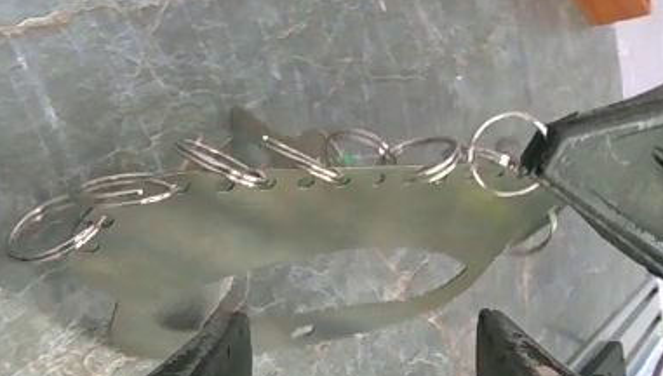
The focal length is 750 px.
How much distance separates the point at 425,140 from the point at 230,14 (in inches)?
5.45

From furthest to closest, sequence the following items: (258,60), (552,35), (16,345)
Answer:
1. (552,35)
2. (258,60)
3. (16,345)

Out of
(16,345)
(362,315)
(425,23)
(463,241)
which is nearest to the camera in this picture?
(16,345)

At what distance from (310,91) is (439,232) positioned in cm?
10.4

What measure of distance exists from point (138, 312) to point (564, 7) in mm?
481

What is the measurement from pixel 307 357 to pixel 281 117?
0.285 ft

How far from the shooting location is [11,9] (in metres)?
0.190

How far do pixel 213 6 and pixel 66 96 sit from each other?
2.70 inches

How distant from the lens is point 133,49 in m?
0.221

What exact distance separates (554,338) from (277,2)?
317 mm

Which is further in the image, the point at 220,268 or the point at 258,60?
the point at 258,60

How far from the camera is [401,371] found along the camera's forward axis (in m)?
0.322

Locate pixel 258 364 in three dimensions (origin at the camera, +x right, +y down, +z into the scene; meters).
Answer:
(-0.024, 0.059, 0.247)

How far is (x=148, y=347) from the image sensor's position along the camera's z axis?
21.1 centimetres

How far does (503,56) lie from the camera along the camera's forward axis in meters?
0.466

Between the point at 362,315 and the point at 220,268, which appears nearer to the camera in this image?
the point at 220,268

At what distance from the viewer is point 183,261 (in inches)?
8.12

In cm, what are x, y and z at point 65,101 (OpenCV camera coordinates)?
(-6.9, -2.2, 20.0)

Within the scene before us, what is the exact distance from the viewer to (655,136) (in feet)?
0.665

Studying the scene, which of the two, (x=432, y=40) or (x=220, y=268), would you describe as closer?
(x=220, y=268)

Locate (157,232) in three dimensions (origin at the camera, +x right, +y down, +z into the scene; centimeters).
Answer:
(-4.5, 1.2, 19.9)

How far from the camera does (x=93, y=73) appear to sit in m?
0.208

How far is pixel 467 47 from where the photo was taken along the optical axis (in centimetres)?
41.8
